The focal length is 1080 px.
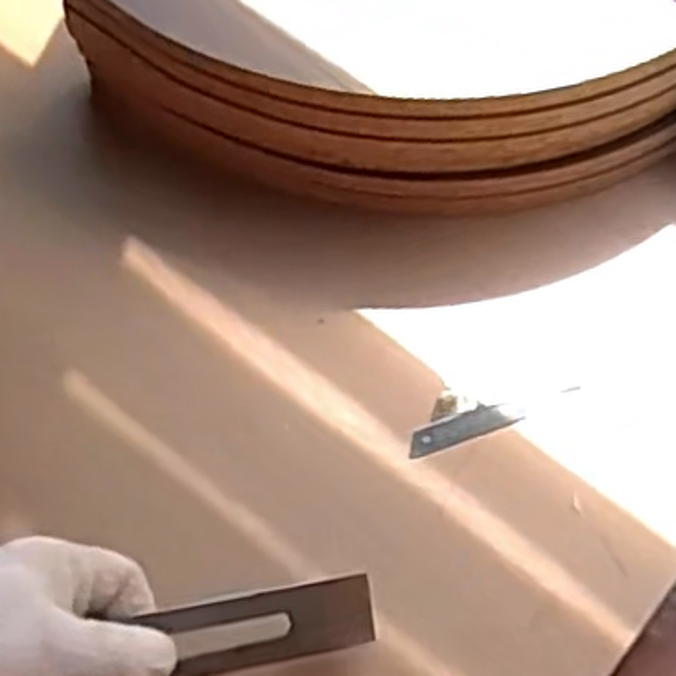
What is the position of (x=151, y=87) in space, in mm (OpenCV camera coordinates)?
(-125, -172, 754)

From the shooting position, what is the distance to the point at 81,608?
1.766ft

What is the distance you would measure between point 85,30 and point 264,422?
0.307 meters

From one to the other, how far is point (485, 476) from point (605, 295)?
0.492ft

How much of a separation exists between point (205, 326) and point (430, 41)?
0.235 metres

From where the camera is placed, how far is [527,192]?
2.381 feet

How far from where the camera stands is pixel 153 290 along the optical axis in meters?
0.726

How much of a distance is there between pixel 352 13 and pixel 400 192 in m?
0.125

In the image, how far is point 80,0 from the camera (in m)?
0.747

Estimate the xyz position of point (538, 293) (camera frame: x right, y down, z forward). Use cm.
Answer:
(13.4, -3.0, 70.6)

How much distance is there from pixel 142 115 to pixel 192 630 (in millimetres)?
376

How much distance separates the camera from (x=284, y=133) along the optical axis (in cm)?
71.5

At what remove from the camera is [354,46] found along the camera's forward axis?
27.64 inches

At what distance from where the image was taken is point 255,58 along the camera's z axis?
682 millimetres

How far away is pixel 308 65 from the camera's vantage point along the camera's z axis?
26.26 inches

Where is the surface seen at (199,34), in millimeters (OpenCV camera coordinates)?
(-87, -195, 699)

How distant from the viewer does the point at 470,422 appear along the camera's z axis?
2.186ft

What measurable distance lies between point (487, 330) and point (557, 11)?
0.701 ft
